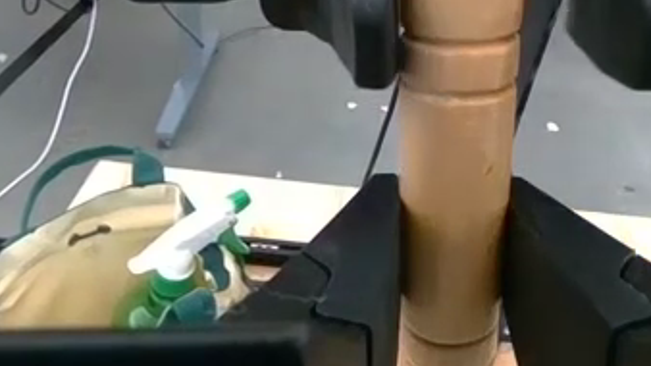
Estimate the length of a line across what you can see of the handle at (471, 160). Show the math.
Real span ≈ 1.6 cm
Endpoints: (402, 160), (512, 161)
Span in the image = √((512 − 402)² + (161 − 160)²) = 110 px
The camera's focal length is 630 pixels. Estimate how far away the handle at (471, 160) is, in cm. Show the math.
Distance = focal length × real span / span in the image = 630 × 1.6 / 110 = 9.2 cm
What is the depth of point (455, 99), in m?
0.085
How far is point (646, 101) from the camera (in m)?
2.740
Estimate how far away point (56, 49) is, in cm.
251.8
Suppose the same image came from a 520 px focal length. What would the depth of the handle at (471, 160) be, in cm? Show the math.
Distance = focal length × real span / span in the image = 520 × 1.6 / 110 = 7.6 cm
